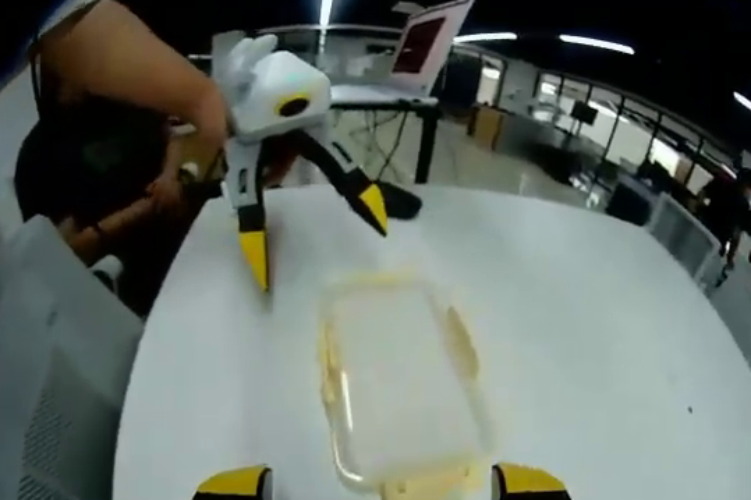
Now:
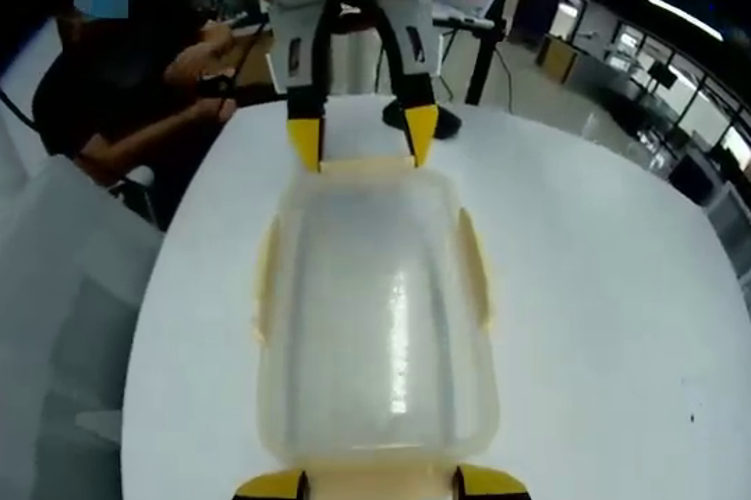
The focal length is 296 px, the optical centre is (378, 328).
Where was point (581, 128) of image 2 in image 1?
[518, 188]
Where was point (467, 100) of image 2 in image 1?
[417, 180]
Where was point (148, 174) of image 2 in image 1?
[116, 265]
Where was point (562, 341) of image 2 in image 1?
[554, 381]
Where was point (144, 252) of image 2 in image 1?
[124, 339]
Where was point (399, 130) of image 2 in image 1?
[364, 214]
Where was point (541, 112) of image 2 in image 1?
[479, 181]
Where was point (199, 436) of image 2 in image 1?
out of view
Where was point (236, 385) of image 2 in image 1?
hidden
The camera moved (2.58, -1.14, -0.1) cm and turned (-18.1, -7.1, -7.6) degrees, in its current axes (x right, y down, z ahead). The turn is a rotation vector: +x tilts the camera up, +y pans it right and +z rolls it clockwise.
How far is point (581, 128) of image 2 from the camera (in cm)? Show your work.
Same point in image 1: (518, 188)
Lens distortion: too large to triangulate
Depth: about 193.5 cm
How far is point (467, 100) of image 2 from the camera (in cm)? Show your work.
Same point in image 1: (417, 180)
Lens distortion: too large to triangulate
Depth: about 53.2 cm
